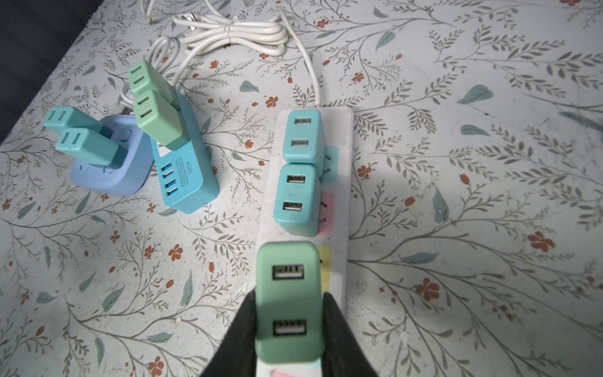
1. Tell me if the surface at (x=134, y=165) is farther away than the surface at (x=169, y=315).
yes
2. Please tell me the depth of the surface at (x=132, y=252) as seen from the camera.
Approximately 24.6 cm.
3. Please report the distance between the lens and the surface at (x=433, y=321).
Depth: 16.1 cm.
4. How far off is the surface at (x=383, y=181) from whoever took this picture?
It's about 20.5 cm away.
